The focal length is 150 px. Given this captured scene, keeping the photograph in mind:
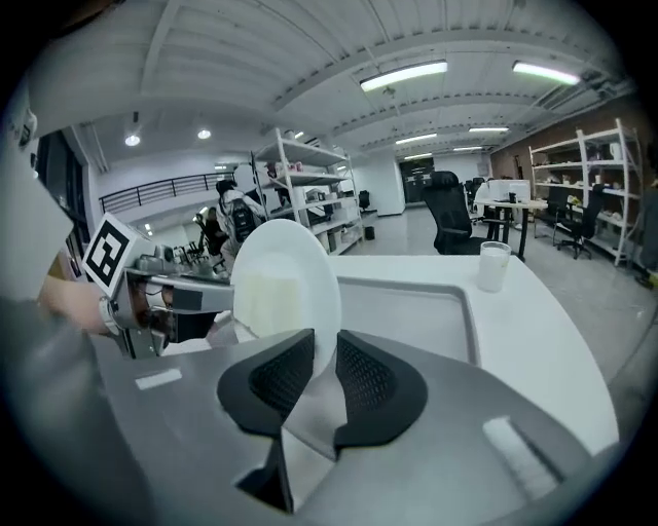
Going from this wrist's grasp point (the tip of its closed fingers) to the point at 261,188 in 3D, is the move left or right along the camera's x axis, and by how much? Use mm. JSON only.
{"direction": "left", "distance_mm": 747}

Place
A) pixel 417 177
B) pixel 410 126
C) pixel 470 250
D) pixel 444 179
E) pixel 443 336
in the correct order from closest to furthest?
pixel 443 336 → pixel 470 250 → pixel 444 179 → pixel 410 126 → pixel 417 177

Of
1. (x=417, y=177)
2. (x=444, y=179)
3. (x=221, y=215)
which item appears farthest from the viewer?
(x=417, y=177)

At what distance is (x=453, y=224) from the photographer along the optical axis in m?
0.953

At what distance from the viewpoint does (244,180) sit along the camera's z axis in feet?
16.872

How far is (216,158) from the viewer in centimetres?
451.6

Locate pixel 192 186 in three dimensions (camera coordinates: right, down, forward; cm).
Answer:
(-482.4, -254.1, 413.3)

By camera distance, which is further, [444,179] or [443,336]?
[444,179]

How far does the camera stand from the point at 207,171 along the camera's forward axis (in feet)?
14.526

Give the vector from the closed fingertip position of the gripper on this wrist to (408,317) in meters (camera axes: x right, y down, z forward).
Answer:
(0.097, 0.015, 0.052)

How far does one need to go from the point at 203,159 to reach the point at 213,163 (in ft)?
1.421

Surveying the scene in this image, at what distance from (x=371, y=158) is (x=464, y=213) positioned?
443.6 centimetres

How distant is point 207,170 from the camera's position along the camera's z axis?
4.416 meters

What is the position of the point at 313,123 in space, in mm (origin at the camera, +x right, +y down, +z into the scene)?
(-277, -2306, 2157)

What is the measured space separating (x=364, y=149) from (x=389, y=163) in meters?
0.936

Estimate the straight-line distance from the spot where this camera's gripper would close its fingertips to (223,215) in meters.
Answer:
1.381

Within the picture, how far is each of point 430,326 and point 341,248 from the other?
200.4 centimetres

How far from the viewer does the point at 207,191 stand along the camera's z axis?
459.0 cm

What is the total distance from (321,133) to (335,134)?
1.513 ft

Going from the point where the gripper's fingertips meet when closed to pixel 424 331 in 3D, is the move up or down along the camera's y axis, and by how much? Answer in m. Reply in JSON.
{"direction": "down", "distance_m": 0.022}

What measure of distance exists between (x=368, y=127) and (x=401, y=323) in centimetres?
392.0

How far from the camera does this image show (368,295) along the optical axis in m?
0.218

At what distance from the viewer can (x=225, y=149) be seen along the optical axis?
4.504 metres

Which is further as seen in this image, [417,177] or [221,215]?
[417,177]

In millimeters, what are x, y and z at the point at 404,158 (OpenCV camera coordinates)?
(2436, -3224, 4225)

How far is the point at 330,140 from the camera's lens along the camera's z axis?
2542mm
